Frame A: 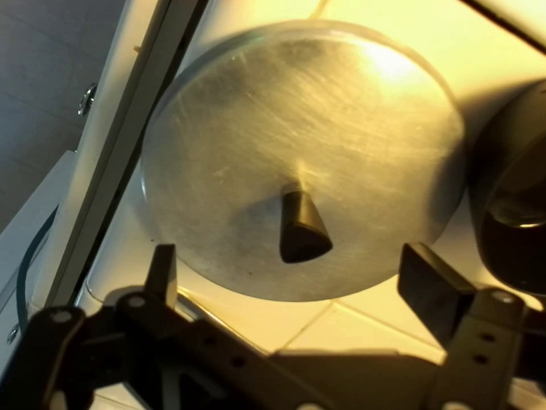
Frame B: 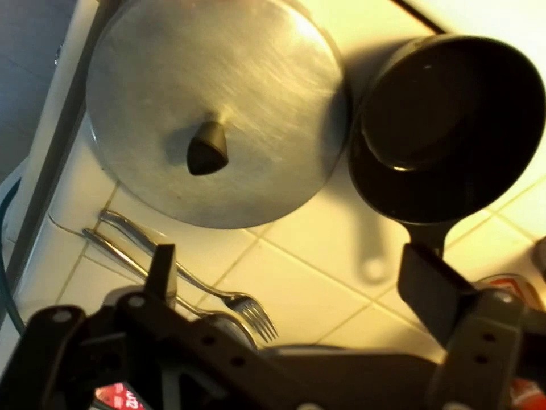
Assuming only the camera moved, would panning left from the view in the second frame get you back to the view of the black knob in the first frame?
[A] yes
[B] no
[A] yes
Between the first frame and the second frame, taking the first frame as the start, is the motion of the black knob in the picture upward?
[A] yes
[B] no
[A] yes
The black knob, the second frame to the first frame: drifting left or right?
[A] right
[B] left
[A] right
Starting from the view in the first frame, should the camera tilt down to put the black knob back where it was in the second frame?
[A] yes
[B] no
[A] yes
